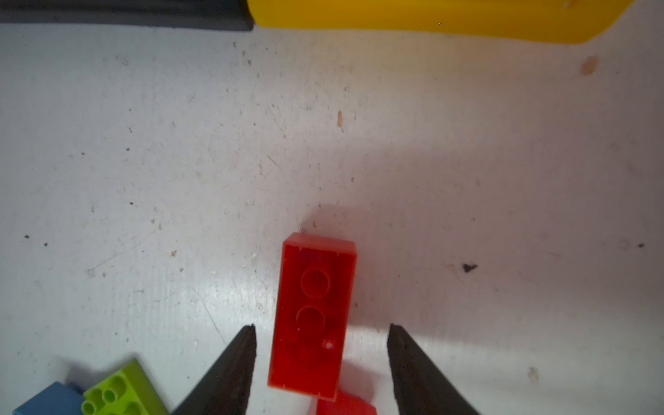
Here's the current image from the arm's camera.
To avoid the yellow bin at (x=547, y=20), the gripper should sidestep left.
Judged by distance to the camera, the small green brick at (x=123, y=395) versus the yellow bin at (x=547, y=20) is farther.
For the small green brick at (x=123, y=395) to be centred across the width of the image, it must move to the right.
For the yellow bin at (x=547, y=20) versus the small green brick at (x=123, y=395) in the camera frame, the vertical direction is up.
